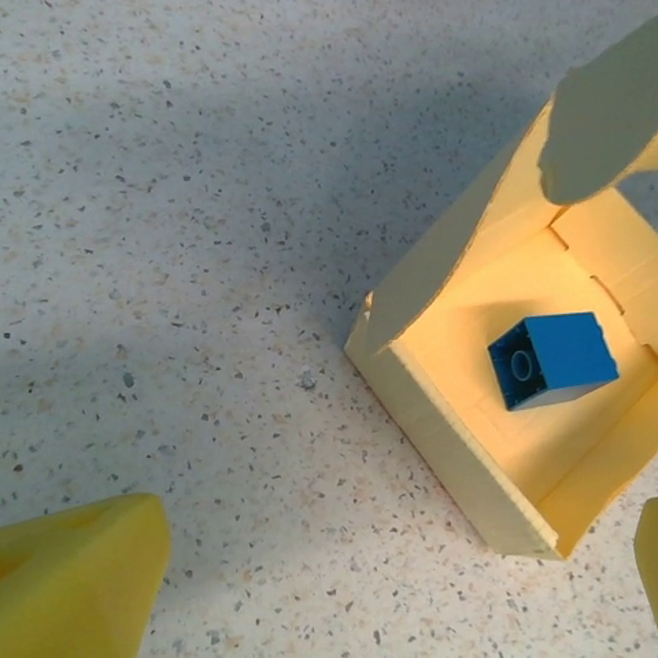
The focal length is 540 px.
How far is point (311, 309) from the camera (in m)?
0.225
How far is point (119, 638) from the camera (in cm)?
7.9
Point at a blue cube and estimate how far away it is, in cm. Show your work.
Pixel: (550, 359)
Opposite edges: (496, 375), (604, 341)
Size in pixels = √((604 − 496)² + (375 − 341)²) = 113 px
Physical size ≈ 4.9 cm
Distance from the camera = focal length × physical size ÷ size in pixels = 540 × 4.9 ÷ 113 = 23.4 cm
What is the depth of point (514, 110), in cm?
32.8
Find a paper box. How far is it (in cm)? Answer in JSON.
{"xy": [510, 254], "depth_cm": 27.5}
